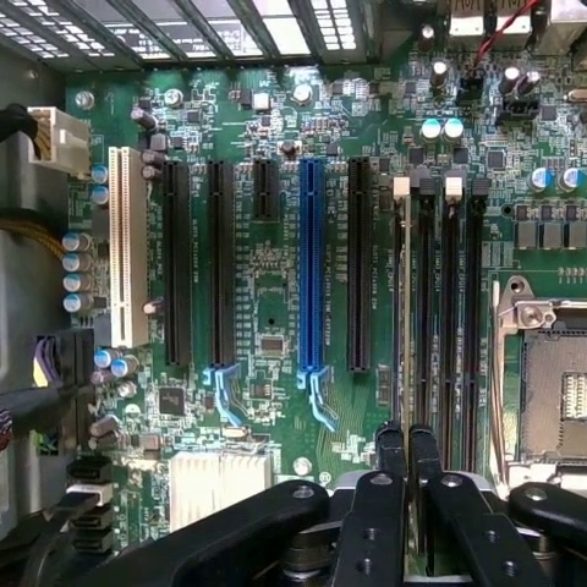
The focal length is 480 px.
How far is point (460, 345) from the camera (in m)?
0.207
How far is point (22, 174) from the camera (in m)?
0.206
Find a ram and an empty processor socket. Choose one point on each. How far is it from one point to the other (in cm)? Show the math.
Ram: at (399, 305), depth ≈ 20.9 cm
Empty processor socket: at (580, 391), depth ≈ 20.5 cm
Gap in the image plane ≈ 8.6 cm
Depth gap = 20.9 - 20.5 = 0.4 cm
Distance = sqrt(gap in the image plane^2 + depth gap^2) = sqrt(8.6^2 + 0.4^2) = 8.6 cm
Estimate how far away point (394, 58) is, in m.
0.206
